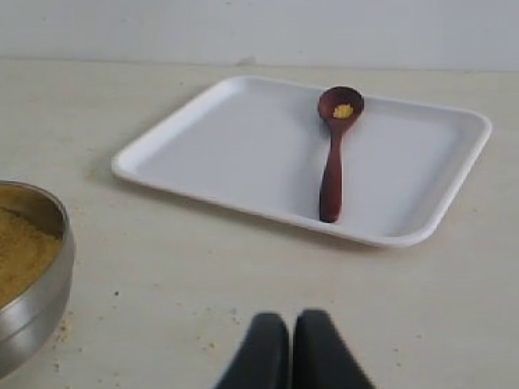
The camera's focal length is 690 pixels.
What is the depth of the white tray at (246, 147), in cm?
55.9
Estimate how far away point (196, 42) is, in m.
0.71
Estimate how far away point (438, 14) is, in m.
0.64
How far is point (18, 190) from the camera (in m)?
0.41
